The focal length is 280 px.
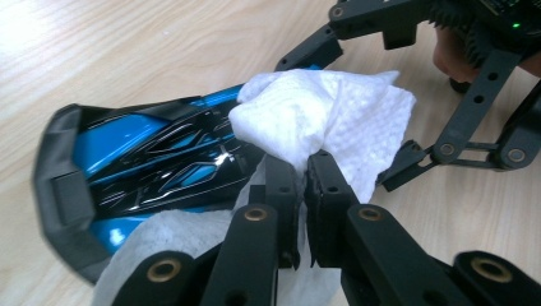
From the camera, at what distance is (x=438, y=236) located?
14.5cm

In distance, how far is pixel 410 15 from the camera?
0.14 metres

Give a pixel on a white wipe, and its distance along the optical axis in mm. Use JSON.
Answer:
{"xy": [319, 120], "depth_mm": 89}

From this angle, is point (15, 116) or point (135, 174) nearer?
point (135, 174)

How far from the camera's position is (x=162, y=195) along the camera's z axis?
0.10 m

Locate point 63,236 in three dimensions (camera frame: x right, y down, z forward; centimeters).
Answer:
(-6.2, 2.5, 8.2)

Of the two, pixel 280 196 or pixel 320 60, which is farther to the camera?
pixel 320 60

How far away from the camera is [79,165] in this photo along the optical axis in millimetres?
95

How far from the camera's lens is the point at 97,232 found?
87mm

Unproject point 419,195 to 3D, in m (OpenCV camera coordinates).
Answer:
(0.083, 0.024, 0.155)

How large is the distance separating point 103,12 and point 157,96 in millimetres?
73

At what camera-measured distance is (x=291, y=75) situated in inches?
3.77

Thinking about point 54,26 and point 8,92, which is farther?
point 54,26

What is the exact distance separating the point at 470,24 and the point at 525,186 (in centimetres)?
12.0

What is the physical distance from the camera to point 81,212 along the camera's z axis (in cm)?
8.7

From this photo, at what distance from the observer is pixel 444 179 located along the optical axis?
0.537 ft

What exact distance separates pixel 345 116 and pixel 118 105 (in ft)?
0.38

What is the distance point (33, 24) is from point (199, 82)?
0.10m
